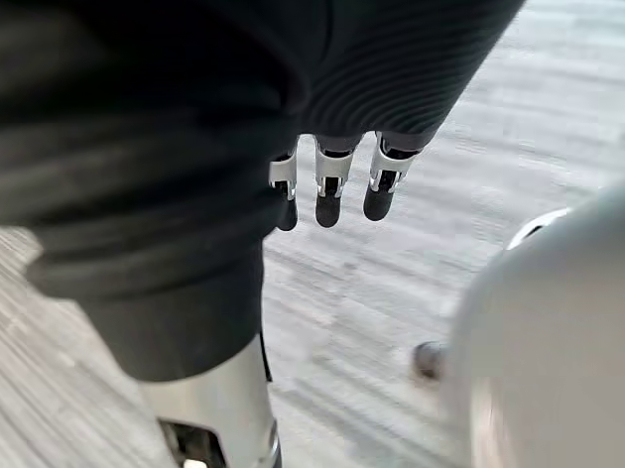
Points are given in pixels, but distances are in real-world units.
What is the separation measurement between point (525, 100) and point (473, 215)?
0.866 feet

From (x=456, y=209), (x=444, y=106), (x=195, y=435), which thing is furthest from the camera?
(x=456, y=209)

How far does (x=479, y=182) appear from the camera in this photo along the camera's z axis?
0.578 meters

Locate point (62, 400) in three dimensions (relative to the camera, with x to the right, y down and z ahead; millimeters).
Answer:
(-628, 418, 714)

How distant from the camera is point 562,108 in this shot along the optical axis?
580mm

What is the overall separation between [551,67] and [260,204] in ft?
2.649

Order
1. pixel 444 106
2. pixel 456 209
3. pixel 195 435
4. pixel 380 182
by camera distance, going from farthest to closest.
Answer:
pixel 456 209
pixel 380 182
pixel 444 106
pixel 195 435

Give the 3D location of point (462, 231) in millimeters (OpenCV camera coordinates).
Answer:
(275, -4, 556)

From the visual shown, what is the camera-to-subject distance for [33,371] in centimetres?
77.3

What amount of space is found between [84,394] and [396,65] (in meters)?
0.958

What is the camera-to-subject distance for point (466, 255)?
539 mm

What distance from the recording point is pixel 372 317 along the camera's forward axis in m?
0.549

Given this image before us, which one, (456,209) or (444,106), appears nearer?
(444,106)

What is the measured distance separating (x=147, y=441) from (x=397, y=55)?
0.817m

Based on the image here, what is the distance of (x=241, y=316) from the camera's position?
0.062 metres

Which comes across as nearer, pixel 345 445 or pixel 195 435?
pixel 195 435

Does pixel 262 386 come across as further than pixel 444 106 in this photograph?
No

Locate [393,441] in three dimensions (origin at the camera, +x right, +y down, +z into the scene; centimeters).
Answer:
(12.9, 33.2, 46.8)

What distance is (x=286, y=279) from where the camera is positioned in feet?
2.076

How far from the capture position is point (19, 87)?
0.117 feet

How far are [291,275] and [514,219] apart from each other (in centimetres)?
42.6

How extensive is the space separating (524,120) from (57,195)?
739 mm

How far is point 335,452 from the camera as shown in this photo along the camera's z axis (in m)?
0.486
